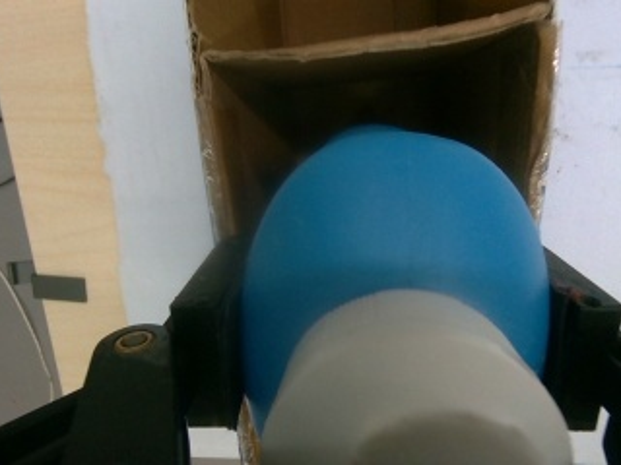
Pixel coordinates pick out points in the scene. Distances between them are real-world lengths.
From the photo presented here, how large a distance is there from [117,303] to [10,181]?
0.97 m

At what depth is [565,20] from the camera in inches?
9.54

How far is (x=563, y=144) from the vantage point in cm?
26.1

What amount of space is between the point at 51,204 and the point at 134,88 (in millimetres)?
121

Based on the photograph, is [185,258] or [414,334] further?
[185,258]

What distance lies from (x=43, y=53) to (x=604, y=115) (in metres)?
0.38

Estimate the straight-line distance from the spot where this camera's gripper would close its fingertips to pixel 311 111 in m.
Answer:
0.18

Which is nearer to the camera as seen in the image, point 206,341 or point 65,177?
point 206,341

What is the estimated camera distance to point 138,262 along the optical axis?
341mm

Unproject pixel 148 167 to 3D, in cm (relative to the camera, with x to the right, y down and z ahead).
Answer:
(-11.7, -4.7, 31.3)

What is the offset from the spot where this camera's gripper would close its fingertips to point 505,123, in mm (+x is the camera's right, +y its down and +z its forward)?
(48, -44, 22)

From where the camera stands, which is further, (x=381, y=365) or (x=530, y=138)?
(x=530, y=138)

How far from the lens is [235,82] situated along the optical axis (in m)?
0.15

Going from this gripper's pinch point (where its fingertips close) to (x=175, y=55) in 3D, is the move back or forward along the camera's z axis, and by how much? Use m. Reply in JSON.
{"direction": "forward", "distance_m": 0.173}

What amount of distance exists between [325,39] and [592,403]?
0.803 feet

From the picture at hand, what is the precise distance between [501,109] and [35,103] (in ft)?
1.07

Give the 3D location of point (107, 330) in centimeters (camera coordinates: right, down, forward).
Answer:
(-17.1, 8.3, 36.4)

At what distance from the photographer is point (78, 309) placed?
0.36 m

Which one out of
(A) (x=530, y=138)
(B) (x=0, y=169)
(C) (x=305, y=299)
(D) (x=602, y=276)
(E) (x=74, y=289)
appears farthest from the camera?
(B) (x=0, y=169)

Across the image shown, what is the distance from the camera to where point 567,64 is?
0.25 m

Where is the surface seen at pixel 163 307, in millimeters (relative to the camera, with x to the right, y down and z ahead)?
(-118, 60, 347)

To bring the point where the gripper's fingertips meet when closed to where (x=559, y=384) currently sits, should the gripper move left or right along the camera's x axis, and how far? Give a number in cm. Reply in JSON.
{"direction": "right", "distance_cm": 2.9}

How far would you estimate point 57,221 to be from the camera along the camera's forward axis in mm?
344

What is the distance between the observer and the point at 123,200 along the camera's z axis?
0.33 m

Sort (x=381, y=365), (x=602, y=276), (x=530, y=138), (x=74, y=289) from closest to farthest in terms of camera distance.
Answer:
(x=381, y=365) < (x=530, y=138) < (x=602, y=276) < (x=74, y=289)

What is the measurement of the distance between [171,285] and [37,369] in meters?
1.20

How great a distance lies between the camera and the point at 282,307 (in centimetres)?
7.3
